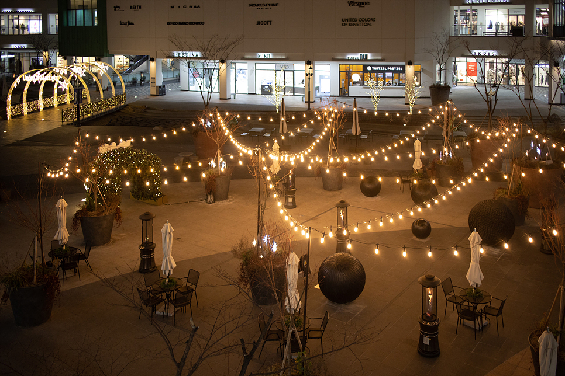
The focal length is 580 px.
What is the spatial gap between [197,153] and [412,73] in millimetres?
18499

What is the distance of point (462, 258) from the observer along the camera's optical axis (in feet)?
45.9

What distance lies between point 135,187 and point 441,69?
28608 millimetres

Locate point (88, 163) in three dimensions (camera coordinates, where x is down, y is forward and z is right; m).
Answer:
(-0.62, 14.82, -4.97)

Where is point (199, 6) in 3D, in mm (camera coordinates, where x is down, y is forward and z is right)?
(-12631, 40188, -5738)

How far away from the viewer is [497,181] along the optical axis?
66.7 ft

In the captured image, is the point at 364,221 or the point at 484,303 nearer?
the point at 484,303

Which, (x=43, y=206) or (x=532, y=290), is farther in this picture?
(x=43, y=206)

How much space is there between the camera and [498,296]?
12.1 meters

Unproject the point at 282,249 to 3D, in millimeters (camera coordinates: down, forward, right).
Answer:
(1176, 11047, -6)

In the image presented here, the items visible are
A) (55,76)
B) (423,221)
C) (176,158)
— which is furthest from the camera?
(55,76)

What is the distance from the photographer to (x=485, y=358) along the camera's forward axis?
9812 mm

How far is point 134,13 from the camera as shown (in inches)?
1656

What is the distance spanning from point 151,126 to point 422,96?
18.6 m

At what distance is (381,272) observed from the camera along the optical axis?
13266 millimetres

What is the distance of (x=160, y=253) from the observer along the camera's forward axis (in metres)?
14.5

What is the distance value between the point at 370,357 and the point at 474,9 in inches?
1536

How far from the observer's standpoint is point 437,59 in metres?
38.8

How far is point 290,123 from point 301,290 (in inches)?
836

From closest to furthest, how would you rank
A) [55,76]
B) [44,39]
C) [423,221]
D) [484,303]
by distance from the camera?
[484,303], [423,221], [55,76], [44,39]

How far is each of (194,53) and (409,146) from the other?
2172 centimetres

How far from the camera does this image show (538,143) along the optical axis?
20.9 meters

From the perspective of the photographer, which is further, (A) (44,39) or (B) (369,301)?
(A) (44,39)
